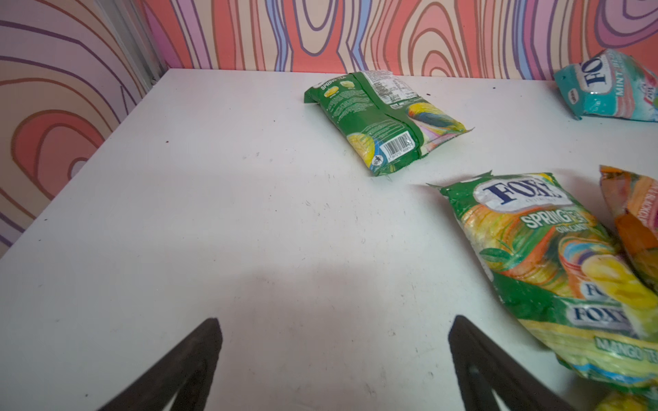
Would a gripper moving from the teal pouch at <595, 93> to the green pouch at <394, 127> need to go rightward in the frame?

no

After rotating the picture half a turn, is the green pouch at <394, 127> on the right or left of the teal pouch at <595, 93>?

right

